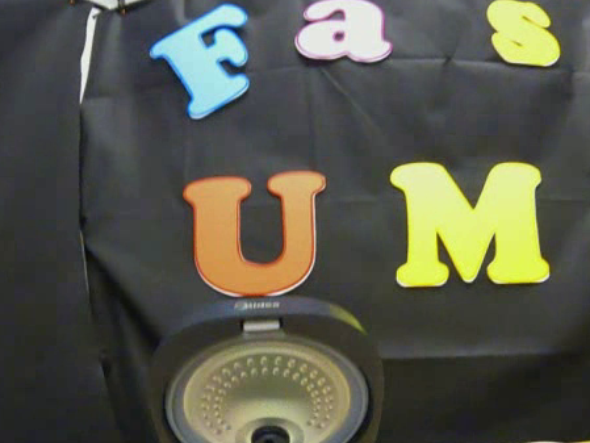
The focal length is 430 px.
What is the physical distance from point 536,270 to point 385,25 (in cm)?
73.5

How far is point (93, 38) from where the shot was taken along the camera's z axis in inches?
39.25

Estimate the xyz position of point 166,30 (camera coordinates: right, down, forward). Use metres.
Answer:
(-0.334, -0.605, 0.994)

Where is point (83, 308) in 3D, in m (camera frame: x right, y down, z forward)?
(-0.502, 0.214, 0.880)

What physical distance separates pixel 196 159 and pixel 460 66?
670mm

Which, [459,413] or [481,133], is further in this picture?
[481,133]

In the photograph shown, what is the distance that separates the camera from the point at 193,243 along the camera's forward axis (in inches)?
36.17

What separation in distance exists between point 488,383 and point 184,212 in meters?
0.807

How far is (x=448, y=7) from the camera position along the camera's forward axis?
89.5cm

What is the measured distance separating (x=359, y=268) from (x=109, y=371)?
2.177 feet

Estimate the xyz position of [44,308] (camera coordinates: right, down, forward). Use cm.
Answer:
(-55.5, 19.3, 78.6)

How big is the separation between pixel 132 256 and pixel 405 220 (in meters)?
0.619

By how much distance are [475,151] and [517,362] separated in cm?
53.3

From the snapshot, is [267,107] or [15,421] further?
[267,107]

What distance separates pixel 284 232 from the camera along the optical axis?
911mm

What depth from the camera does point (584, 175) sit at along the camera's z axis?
2.649ft

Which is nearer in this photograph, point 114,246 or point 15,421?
point 15,421

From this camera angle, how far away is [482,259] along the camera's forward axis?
83.7 cm

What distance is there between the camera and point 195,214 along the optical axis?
3.047 ft

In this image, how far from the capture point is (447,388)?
792 millimetres

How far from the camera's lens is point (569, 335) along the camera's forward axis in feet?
2.467
